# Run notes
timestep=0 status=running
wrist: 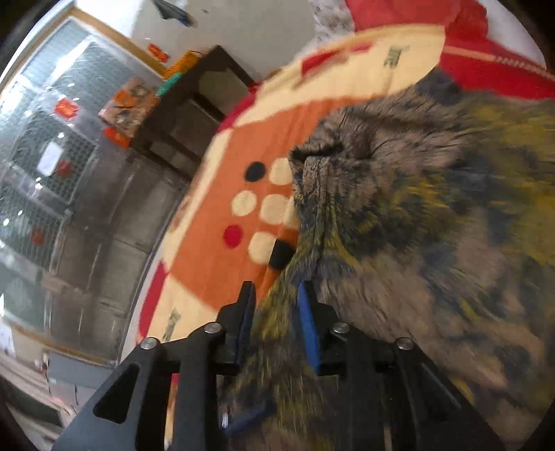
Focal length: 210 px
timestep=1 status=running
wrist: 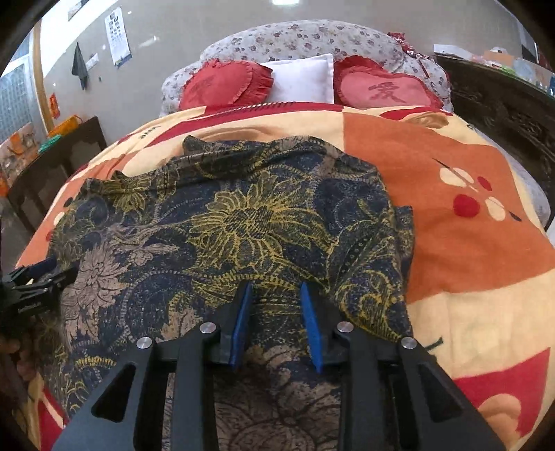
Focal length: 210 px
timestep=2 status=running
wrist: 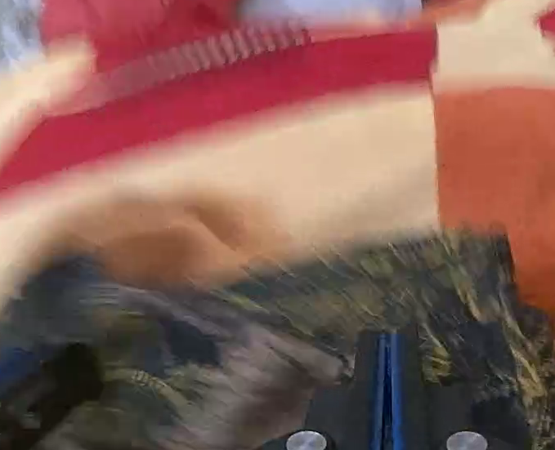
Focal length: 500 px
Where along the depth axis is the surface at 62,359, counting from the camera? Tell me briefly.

Somewhere near 13.6 centimetres.

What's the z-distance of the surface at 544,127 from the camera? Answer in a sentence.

Its depth is about 19.5 centimetres.

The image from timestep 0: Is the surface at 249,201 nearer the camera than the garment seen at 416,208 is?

No

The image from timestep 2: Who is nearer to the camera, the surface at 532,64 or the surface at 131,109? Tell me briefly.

Going with the surface at 532,64.

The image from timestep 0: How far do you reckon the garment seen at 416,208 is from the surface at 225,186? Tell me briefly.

approx 22.2 centimetres

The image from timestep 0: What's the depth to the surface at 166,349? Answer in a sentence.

It's about 6.6 centimetres away.

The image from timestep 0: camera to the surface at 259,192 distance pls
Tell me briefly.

Maybe 22.0 centimetres.

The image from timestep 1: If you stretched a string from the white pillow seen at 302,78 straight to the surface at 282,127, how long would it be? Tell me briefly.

About 55.4 centimetres apart.

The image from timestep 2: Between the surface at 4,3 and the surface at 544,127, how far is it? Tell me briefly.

Best guess: 102.0 centimetres.

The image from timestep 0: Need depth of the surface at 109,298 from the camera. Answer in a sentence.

I'd estimate 177.6 centimetres.

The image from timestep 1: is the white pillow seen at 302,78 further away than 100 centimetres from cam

No

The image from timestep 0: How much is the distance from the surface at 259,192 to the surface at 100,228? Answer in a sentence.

That's roughly 228.7 centimetres.

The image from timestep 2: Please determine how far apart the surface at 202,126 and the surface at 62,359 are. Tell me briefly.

15.7 centimetres

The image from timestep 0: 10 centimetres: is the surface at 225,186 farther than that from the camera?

Yes

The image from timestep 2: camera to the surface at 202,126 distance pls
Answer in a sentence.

I'd say 26.2 centimetres.

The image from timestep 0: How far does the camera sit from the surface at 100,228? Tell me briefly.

Close to 162.0 centimetres.

